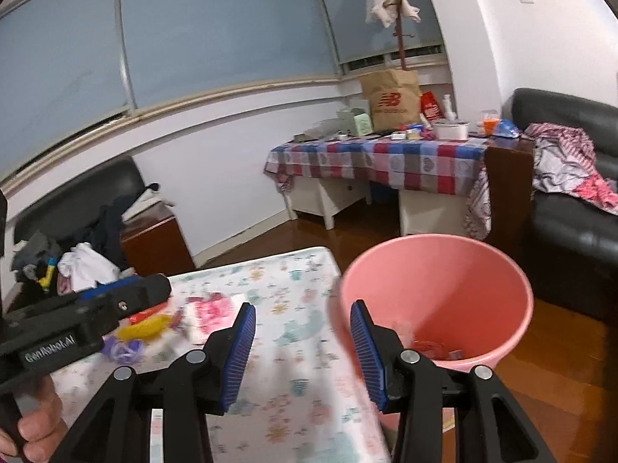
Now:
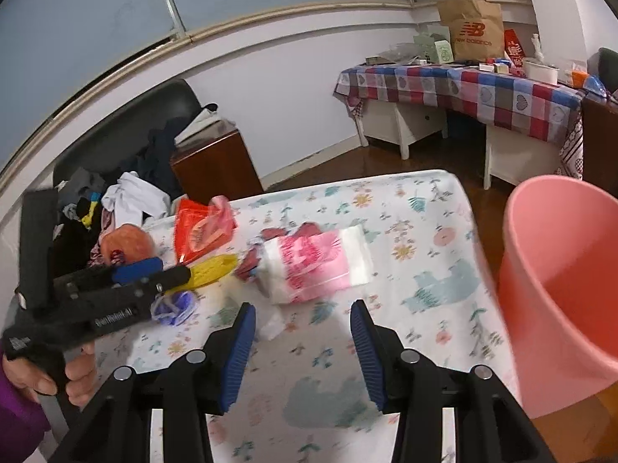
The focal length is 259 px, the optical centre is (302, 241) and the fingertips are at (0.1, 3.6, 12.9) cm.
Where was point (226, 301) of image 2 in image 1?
[164, 347]
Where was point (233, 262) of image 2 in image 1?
[168, 319]
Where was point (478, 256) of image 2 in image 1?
[330, 307]
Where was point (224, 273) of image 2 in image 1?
[162, 327]
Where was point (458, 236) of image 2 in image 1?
[318, 295]
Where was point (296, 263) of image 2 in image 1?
[205, 318]
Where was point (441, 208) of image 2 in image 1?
[311, 276]
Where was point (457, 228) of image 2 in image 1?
[318, 289]
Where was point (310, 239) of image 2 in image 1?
[213, 303]
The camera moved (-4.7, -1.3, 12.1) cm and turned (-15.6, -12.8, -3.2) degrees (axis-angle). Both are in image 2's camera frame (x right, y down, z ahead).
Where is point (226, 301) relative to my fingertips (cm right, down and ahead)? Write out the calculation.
In image 1: (164, 347)
Lens distortion: too large to triangulate
Estimated depth ≈ 24.0 cm
Right of the camera ≈ -7.4 cm
Down from the camera ≈ 5.8 cm
From the fingertips = (right, down, depth) - fingertips = (-7.4, 5.8, 24.0) - (0.1, 3.6, 12.9) = (-7.5, 2.2, 11.1) cm
Between the fingers? no
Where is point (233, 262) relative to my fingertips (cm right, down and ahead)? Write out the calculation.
In image 1: (168, 319)
Lens distortion: too large to triangulate
Estimated depth ≈ 24.5 cm
Right of the camera ≈ -6.7 cm
Down from the camera ≈ 2.0 cm
From the fingertips = (right, down, depth) - fingertips = (-6.7, 2.0, 24.5) - (0.1, 3.6, 12.9) = (-6.8, -1.6, 11.6) cm
Between the fingers? no
